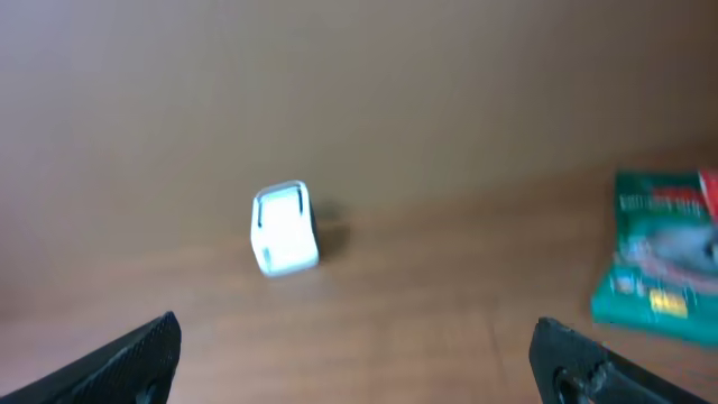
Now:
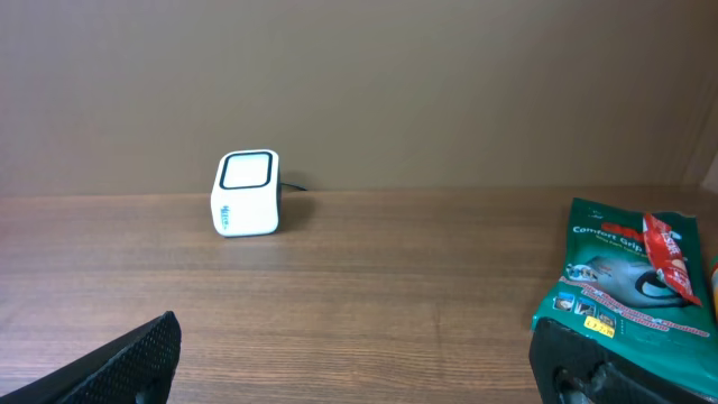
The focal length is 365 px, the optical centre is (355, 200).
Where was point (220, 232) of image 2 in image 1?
[265, 274]
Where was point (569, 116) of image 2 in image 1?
[591, 88]
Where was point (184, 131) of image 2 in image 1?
[217, 184]
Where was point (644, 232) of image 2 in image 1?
[704, 192]
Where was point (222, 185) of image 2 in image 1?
[260, 225]
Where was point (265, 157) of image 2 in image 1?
[294, 189]
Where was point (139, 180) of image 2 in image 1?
[185, 237]
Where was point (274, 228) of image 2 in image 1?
[315, 260]
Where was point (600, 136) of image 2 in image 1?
[631, 101]
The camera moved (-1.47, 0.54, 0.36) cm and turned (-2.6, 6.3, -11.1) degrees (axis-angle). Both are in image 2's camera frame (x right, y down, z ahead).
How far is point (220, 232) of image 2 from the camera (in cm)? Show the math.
Match in image 1: (265, 274)
Lens distortion: small
Without the rotation = (265, 274) rotated by (2.6, -6.3, 11.1) degrees = (211, 236)
Disparity in x = 211 - 220 = -9 px, too small to triangulate
Estimated depth ≈ 50.4 cm
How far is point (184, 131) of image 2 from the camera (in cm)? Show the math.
Match in image 1: (217, 184)
Lens distortion: small
Without the rotation = (217, 184) rotated by (2.6, -6.3, 11.1) degrees = (176, 134)
Disparity in x = 176 - 184 = -8 px, too small to triangulate
Estimated depth ≈ 60.8 cm
